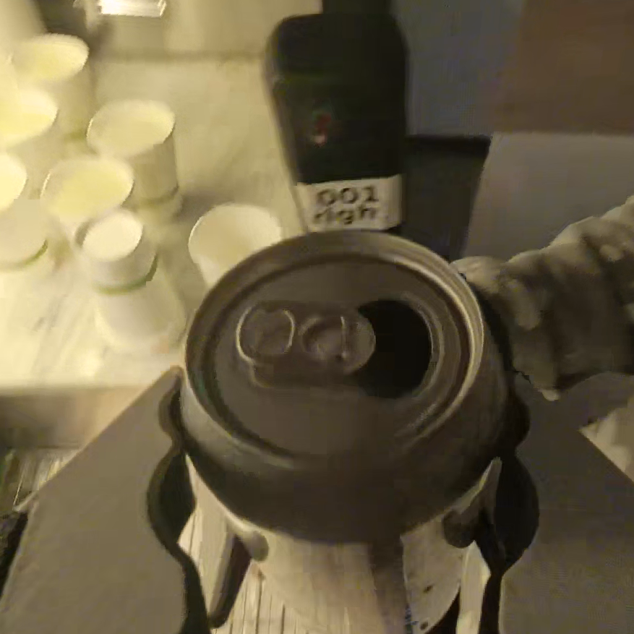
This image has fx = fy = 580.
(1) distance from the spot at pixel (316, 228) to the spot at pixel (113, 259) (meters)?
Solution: about 0.351 meters
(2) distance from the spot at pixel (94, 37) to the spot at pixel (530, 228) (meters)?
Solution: about 1.486 meters
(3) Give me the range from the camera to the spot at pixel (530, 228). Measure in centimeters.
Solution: about 202.6 centimeters
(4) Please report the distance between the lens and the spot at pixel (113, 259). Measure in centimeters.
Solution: about 55.3 centimeters
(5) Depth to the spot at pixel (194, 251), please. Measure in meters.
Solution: about 0.589 meters
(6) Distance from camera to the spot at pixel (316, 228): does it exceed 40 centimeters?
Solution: nope
